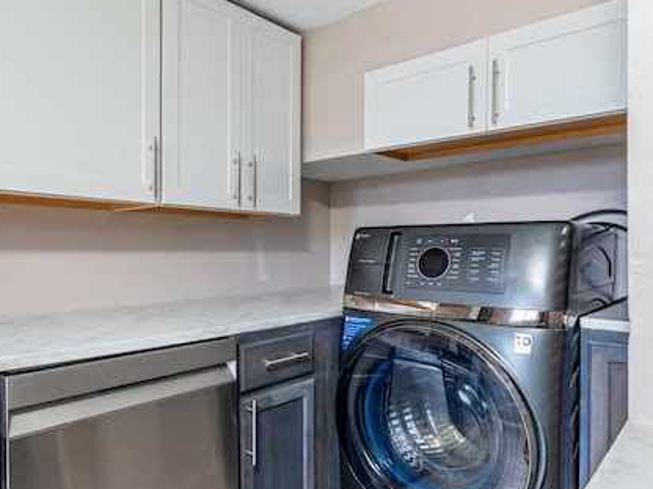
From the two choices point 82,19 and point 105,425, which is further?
point 82,19

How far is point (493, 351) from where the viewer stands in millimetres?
1461

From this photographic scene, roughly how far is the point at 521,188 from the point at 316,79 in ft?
3.22

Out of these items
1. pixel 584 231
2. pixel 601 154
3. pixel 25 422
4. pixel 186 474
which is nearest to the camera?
pixel 25 422

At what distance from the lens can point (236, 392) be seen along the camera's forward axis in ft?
4.64

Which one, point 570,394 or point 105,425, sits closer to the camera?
point 105,425

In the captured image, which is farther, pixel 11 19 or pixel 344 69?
pixel 344 69

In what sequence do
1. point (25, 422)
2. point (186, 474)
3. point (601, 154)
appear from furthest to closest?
point (601, 154), point (186, 474), point (25, 422)

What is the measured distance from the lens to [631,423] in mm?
889

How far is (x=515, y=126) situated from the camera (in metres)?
1.71

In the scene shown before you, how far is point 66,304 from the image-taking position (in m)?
1.62

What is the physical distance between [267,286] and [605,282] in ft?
4.47

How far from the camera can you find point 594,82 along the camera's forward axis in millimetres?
1582

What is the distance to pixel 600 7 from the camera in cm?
158

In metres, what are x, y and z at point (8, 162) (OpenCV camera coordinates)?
(-0.86, -0.22, 1.25)

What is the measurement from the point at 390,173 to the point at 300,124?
0.55 m

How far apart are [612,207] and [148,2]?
5.87 ft

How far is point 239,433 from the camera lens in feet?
4.72

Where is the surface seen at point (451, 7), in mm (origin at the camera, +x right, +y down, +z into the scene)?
(429, -839, 1864)

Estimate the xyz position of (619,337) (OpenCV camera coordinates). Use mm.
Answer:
(744, 245, 1364)

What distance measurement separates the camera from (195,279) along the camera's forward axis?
2.07m

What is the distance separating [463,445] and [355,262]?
697mm

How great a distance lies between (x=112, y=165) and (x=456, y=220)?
1.51m
